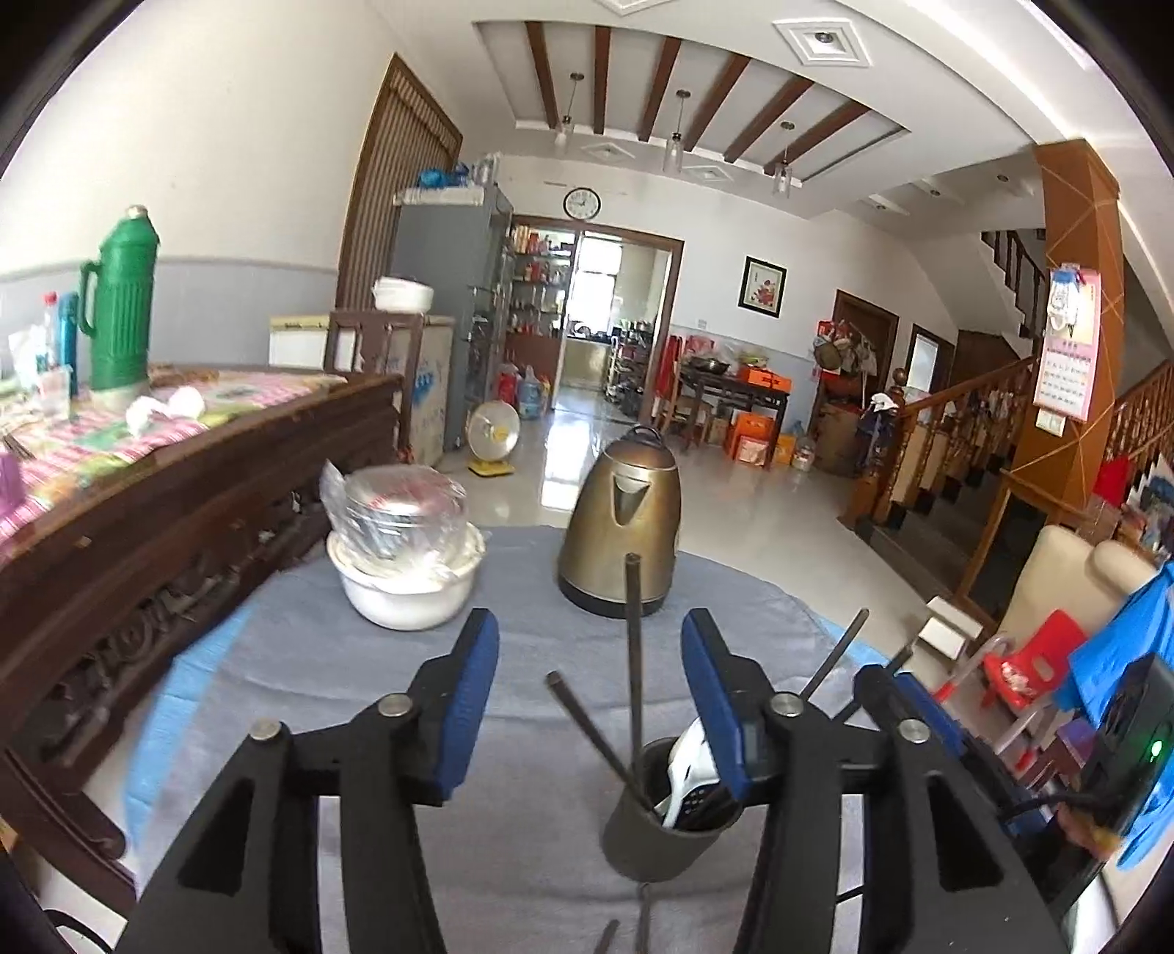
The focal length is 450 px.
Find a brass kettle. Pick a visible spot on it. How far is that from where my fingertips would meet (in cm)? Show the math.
Where the fingertips would meet: at (584, 621), depth ≈ 13.1 cm
Brass kettle: at (621, 525), depth ≈ 51.6 cm
Ahead = object depth − fingertip depth = 51.6 − 13.1 = 38.5 cm
Right of the fingertips ≈ 4.2 cm
Down from the fingertips ≈ -1.0 cm
Total distance = √(ahead² + right² + down²) = √(38.5² + 4.2² + (-1.0)²) = 38.7 cm
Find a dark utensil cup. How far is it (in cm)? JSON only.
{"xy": [661, 836], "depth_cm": 20.7}
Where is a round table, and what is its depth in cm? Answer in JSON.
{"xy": [330, 667], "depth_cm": 36.4}
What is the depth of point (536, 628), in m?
0.494
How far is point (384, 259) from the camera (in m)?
2.206
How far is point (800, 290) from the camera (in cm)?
371.0
